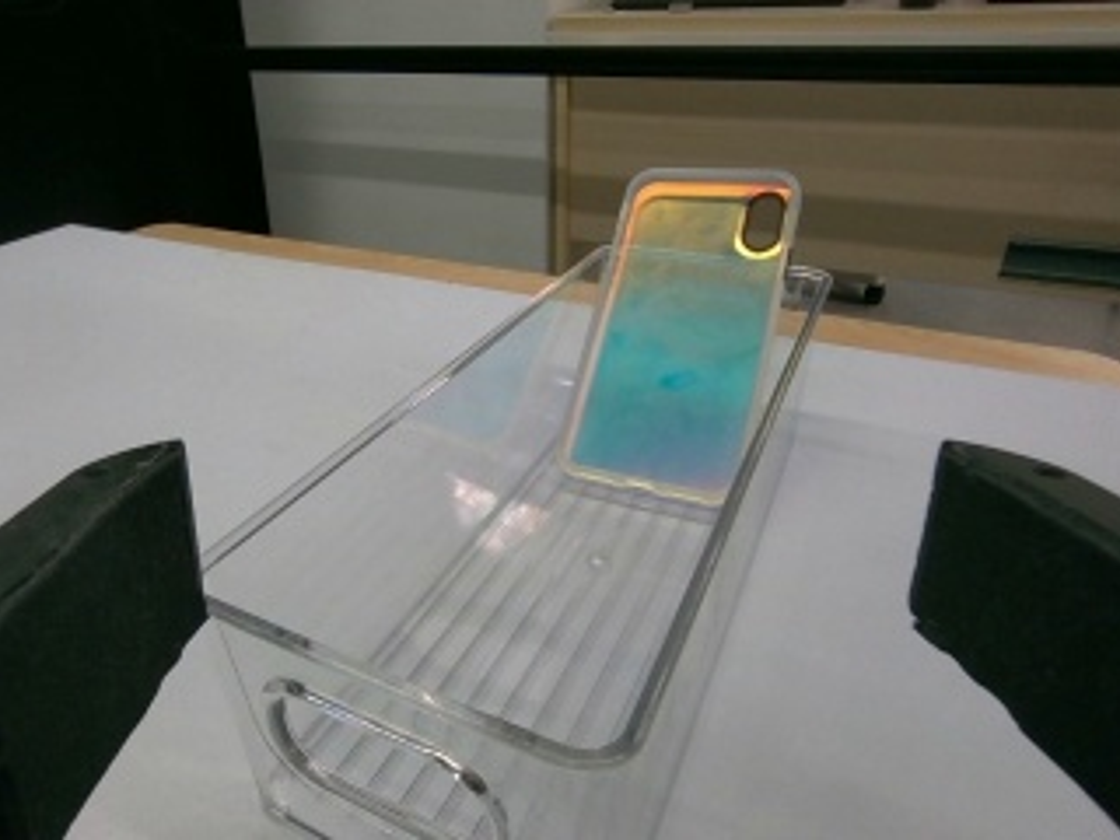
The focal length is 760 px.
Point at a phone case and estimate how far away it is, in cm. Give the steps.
Pixel: (694, 278)
Endpoints: (604, 306), (768, 345)
Apparent span = √((768 − 604)² + (345 − 306)²) = 169 px
Physical span ≈ 6.8 cm
Distance = focal length × physical span ÷ apparent span = 760 × 6.8 ÷ 169 = 30.6 cm
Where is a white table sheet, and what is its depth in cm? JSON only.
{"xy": [85, 341], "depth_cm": 45.7}
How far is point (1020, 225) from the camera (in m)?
1.206
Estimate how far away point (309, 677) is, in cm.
14.1
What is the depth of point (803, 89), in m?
1.260
